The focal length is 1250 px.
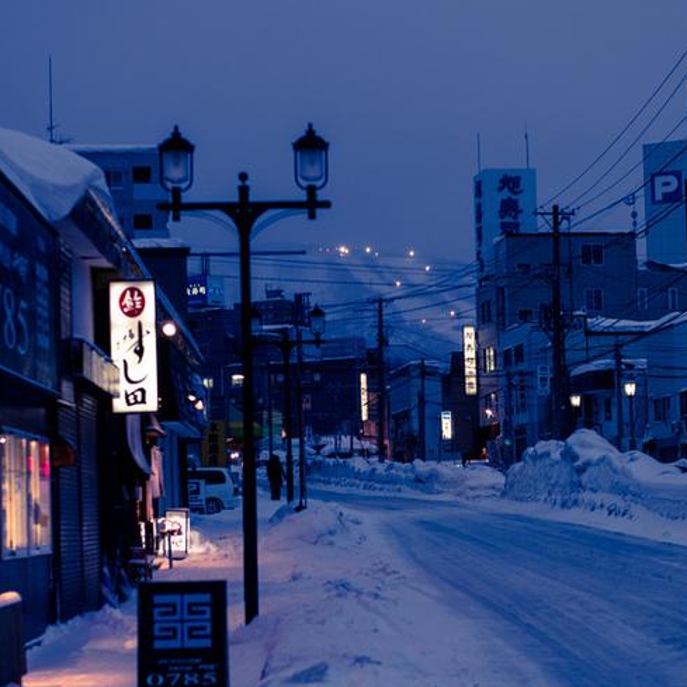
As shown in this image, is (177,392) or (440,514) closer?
(177,392)

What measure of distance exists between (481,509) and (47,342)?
34.4 meters

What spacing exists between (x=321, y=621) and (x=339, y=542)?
1568cm

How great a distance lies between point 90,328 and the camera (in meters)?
20.4

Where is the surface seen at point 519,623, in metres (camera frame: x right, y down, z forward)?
(2.15, 3.43, 15.35)

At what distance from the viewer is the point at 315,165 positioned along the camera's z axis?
14.8m

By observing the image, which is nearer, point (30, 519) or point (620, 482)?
point (30, 519)

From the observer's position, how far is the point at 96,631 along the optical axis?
16.9 meters

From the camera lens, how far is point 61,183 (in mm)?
16795

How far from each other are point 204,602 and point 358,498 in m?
55.0

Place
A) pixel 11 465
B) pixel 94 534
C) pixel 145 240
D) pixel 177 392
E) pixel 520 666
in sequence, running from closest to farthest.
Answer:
pixel 520 666
pixel 11 465
pixel 94 534
pixel 177 392
pixel 145 240

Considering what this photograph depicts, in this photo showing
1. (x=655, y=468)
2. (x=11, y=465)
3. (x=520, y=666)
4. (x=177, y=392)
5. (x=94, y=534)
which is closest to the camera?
(x=520, y=666)

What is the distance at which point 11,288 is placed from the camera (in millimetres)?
13461

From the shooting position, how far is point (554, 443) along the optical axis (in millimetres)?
49071

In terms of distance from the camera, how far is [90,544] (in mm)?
19626

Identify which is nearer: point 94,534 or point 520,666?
point 520,666

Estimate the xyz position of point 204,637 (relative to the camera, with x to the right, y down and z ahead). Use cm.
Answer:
(-105, 221, 944)

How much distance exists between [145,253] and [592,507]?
1912 centimetres

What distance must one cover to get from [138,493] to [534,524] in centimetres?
1268

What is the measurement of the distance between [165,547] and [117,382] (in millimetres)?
7882

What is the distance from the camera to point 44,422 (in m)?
16.4

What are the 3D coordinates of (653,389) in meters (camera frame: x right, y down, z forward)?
(18.26, 2.73, 73.68)

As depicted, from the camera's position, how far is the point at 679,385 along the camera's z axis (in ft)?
233
